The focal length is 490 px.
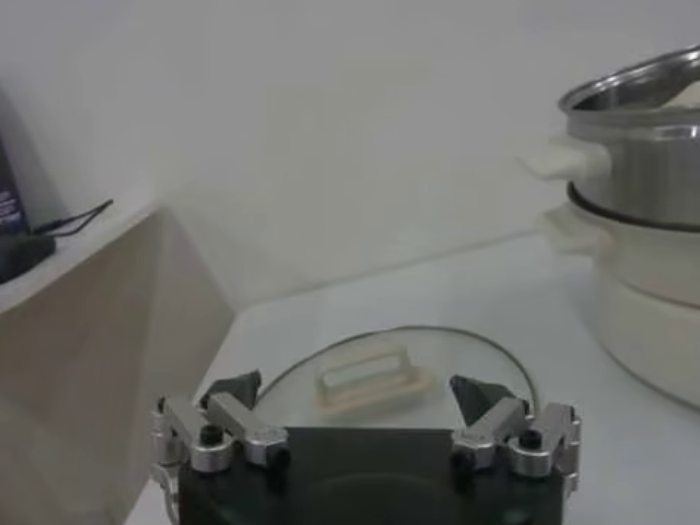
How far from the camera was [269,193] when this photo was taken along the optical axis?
0.709 meters

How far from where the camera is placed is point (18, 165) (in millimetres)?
718

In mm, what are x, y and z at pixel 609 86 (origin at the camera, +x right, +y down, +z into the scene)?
(229, -156, 430)

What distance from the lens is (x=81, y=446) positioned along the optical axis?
91.4 cm

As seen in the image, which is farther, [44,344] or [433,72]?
[44,344]

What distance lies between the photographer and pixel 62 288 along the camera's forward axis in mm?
787

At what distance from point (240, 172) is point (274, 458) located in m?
0.600

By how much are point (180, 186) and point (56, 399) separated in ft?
1.622

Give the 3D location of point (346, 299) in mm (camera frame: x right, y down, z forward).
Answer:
(-6, 52, 687)

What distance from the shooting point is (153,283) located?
775 mm

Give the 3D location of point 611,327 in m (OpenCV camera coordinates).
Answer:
(0.216, 0.054, 0.404)

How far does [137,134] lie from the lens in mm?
689

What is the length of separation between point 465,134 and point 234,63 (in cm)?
32.7

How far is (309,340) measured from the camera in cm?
61.2

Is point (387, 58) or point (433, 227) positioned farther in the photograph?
point (433, 227)

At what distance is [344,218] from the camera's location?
0.716 metres

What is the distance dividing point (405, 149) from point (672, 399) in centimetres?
43.5

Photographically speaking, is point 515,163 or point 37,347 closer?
point 515,163

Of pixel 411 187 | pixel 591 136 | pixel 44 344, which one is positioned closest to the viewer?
pixel 591 136

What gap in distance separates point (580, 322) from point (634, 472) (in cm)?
18.4

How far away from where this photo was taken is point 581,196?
384 mm

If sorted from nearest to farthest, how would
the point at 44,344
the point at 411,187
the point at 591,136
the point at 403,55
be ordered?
the point at 591,136
the point at 403,55
the point at 411,187
the point at 44,344

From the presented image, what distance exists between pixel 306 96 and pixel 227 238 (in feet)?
0.802
